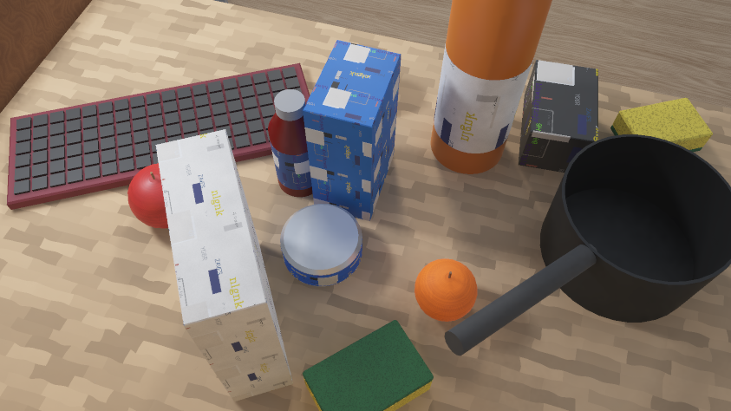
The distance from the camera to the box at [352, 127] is 54.6 cm.
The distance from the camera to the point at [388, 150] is 66.9 cm.
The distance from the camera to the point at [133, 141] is 71.6 cm.
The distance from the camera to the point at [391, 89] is 58.6 cm.
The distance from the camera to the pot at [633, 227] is 66.9 cm.
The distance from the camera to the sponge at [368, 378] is 54.5 cm.
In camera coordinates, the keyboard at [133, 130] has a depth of 72.1 cm.
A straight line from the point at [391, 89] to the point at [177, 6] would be 44.0 cm long.
